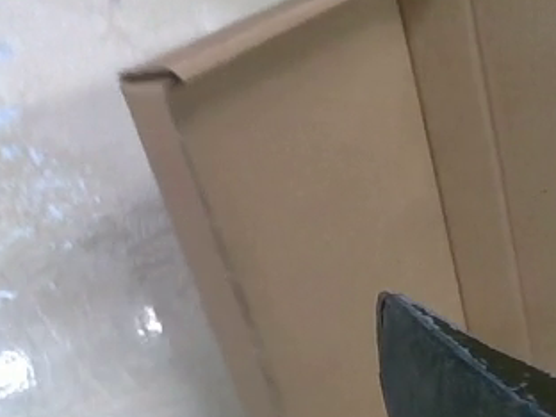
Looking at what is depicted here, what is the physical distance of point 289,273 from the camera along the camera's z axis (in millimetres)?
244

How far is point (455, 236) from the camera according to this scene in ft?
0.970

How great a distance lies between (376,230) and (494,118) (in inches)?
2.36

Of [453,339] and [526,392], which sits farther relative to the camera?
[453,339]

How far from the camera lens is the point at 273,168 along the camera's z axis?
23.4 centimetres

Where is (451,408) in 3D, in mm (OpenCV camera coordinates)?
(26, 30, 107)

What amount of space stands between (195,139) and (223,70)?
0.024 m

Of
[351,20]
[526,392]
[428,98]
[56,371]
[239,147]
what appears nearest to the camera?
[526,392]

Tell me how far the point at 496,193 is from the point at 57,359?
211 mm

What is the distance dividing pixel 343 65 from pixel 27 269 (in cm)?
18.8

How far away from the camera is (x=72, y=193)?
34.8 cm

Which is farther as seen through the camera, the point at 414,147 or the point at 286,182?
the point at 414,147

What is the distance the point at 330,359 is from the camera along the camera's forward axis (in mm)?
260

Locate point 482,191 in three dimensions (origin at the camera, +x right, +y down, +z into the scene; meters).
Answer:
(0.079, -0.007, 0.281)

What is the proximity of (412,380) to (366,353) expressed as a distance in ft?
0.492

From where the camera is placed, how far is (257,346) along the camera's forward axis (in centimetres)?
22.0

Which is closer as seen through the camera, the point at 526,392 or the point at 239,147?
the point at 526,392

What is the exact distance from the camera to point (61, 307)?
33.3cm

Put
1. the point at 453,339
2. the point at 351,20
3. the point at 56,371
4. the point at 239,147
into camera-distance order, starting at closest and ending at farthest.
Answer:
the point at 453,339
the point at 239,147
the point at 351,20
the point at 56,371

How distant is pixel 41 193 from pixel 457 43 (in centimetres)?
21.1

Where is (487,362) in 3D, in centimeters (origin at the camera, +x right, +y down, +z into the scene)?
(3.1, 2.3, 10.6)

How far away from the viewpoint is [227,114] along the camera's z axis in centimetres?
21.9

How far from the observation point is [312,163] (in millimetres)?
246
